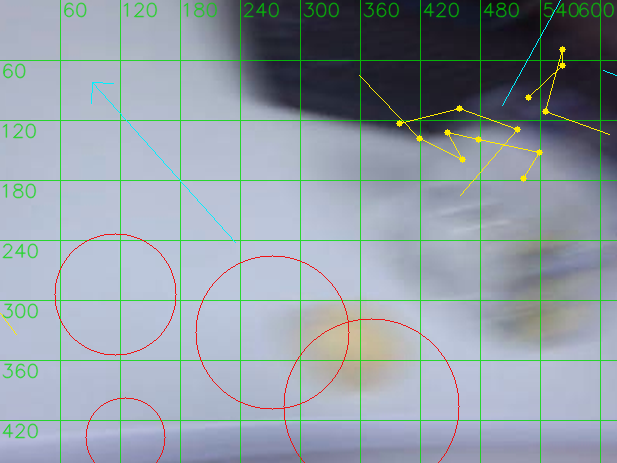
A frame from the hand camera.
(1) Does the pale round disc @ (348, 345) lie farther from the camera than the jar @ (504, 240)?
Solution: No
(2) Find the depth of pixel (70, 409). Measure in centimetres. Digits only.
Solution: 19.7
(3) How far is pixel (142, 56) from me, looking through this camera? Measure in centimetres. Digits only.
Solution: 37.2
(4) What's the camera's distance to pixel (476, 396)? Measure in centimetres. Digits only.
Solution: 27.8
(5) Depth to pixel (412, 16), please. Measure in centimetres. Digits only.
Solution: 50.7
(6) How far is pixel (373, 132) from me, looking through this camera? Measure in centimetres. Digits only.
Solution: 41.8
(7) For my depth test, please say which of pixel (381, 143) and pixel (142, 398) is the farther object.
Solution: pixel (381, 143)
